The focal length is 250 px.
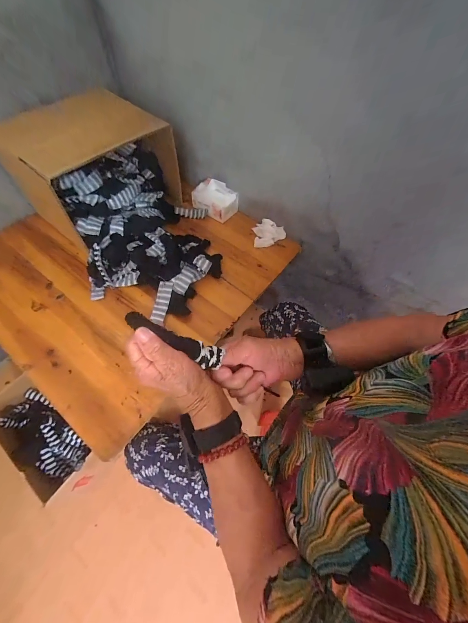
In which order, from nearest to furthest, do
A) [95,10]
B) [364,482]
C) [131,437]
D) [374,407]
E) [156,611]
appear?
[364,482] → [374,407] → [131,437] → [95,10] → [156,611]

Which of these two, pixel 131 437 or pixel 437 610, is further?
pixel 131 437

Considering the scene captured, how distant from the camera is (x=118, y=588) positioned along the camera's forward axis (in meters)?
0.723

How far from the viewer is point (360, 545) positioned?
0.162 metres

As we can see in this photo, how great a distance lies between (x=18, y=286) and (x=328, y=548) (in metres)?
0.834

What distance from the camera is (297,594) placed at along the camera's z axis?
18.0cm

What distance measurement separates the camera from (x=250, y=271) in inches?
28.81

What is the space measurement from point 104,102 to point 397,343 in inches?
36.16

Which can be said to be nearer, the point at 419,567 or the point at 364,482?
the point at 419,567

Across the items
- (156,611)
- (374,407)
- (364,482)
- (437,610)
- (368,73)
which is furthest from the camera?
(156,611)

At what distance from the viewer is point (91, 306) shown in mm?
653

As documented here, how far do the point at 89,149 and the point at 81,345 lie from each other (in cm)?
64.3

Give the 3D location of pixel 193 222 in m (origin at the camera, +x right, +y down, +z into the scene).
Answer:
(-0.131, -0.288, 0.811)

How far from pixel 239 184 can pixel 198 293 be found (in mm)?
335

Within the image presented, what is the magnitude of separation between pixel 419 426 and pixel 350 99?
1.673ft

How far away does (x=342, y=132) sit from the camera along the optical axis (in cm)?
49.8

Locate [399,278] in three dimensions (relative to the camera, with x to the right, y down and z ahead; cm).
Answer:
(43.1, -8.7, 65.8)

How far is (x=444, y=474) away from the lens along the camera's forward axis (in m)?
0.157

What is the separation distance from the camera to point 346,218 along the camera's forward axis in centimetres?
66.2

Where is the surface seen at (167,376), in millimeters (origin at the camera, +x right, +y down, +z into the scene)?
(-72, 70, 273)

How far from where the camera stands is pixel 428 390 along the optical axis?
0.745 ft

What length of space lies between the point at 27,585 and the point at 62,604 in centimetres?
11.0

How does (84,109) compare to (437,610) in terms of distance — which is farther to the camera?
(84,109)
